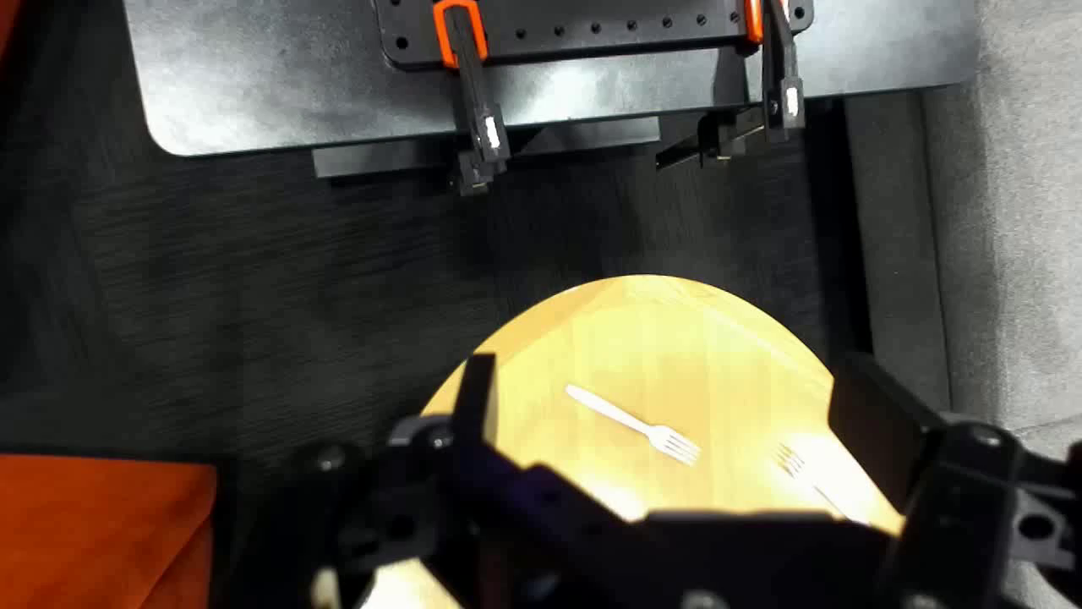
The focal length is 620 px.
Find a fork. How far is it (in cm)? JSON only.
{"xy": [670, 442], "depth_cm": 67.3}
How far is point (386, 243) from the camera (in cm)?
111.2
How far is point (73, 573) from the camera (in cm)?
68.2
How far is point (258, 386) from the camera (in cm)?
108.4
